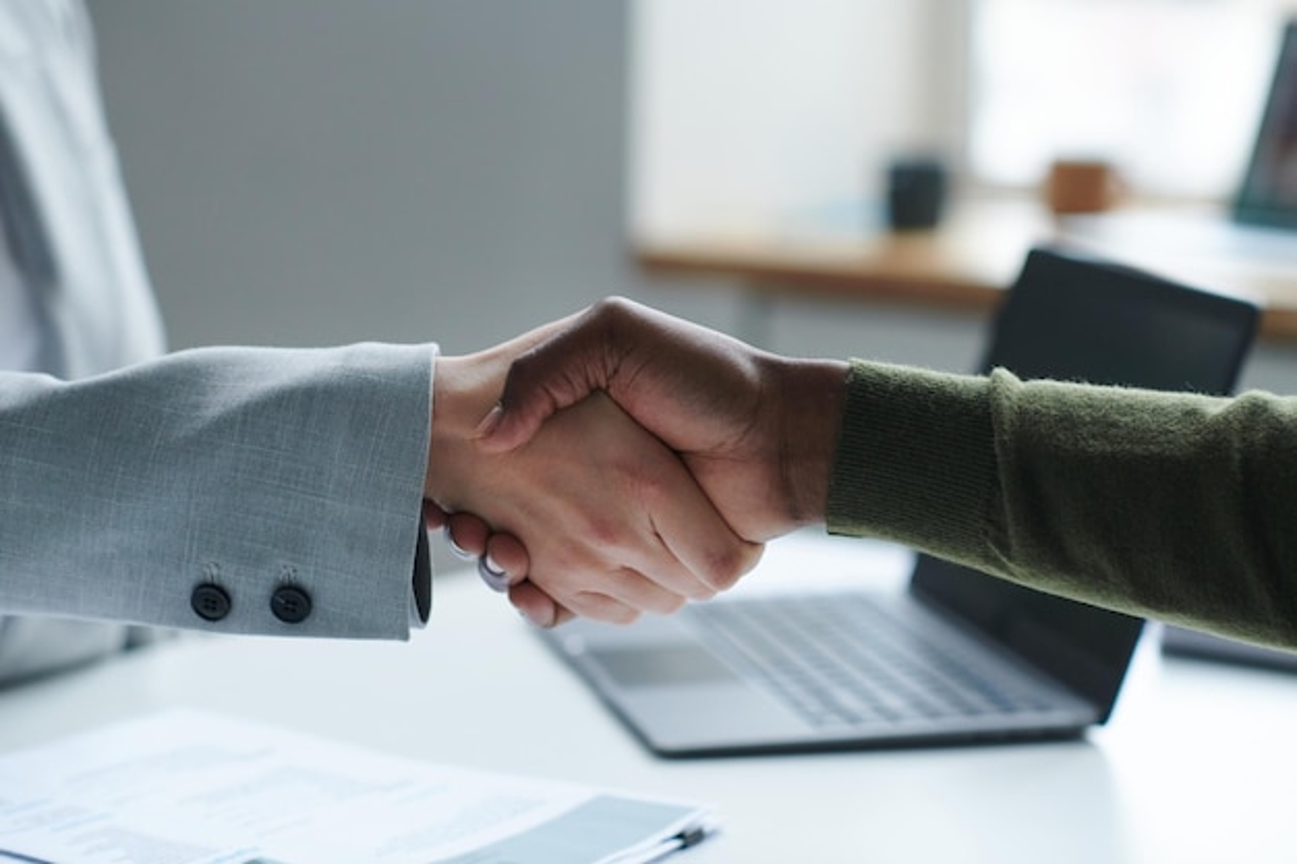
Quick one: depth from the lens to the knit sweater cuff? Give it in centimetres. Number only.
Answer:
125
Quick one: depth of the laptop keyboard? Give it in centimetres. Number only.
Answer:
144
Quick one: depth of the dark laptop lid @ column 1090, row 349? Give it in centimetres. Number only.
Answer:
143
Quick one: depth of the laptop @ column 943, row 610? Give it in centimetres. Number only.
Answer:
152
